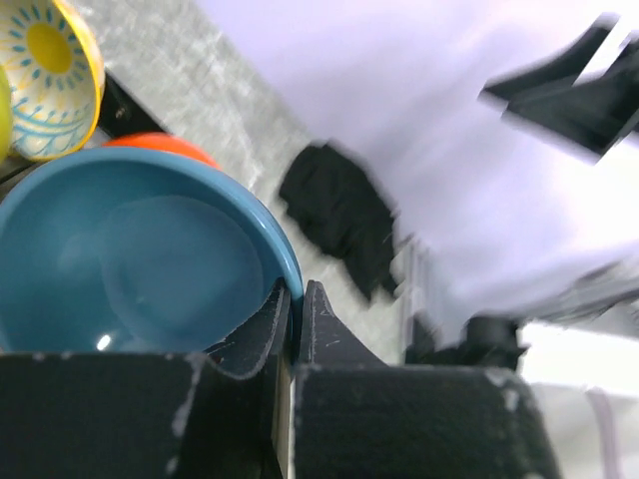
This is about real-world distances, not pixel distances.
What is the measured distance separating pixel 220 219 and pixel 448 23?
53.9cm

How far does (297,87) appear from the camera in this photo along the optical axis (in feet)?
2.102

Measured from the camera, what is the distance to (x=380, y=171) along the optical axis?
70.9 cm

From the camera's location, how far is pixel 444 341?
683 millimetres

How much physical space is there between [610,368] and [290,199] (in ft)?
1.422

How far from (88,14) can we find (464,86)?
0.500m

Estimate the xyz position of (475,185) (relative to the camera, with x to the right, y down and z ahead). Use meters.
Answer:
(0.280, -0.101, 0.692)

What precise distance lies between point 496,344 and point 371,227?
0.249 m

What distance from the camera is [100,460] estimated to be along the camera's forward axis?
29mm

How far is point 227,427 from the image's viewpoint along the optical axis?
4.9 centimetres

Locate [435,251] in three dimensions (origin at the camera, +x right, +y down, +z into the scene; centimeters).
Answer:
(24.1, 2.0, 80.2)

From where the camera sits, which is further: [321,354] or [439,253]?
[439,253]

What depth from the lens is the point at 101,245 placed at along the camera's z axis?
0.159 meters

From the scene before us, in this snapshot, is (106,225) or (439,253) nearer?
(106,225)

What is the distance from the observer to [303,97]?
63.9 cm

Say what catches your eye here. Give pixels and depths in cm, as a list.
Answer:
- blue bowl [130, 258]: 16.4 cm

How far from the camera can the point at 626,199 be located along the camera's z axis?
65.7 centimetres

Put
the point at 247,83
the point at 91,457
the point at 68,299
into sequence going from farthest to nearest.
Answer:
1. the point at 247,83
2. the point at 68,299
3. the point at 91,457
